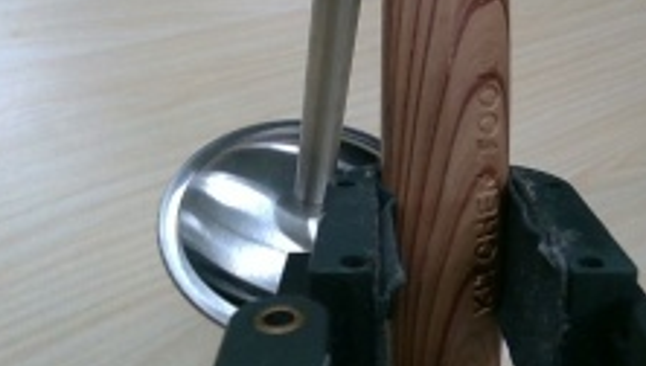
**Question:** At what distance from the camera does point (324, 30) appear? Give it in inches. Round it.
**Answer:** 9

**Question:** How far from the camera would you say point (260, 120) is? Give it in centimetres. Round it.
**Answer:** 38

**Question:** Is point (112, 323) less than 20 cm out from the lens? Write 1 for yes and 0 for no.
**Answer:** 0

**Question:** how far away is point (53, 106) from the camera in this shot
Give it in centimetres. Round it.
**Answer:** 37

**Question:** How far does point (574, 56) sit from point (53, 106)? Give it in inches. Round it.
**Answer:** 14

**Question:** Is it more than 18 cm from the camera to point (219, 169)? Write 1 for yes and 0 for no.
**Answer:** 1

